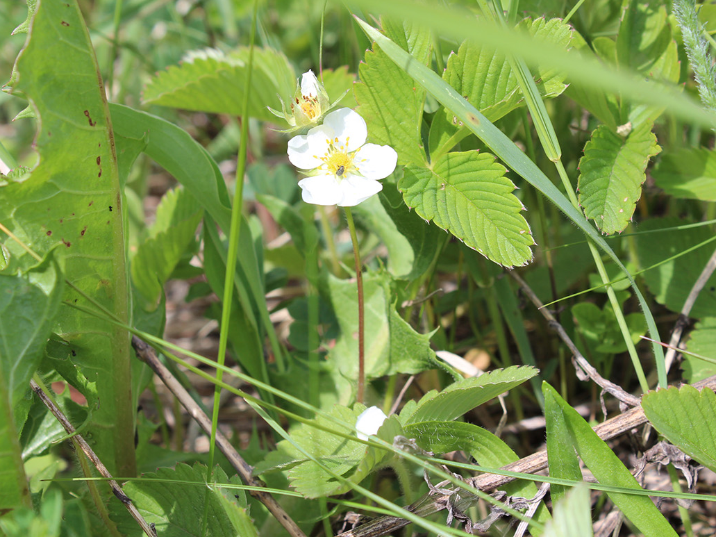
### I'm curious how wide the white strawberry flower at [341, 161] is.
Around 2 cm across.

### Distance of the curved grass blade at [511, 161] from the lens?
Approximately 15 cm.

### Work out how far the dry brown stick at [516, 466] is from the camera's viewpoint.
I'd estimate 16 cm.

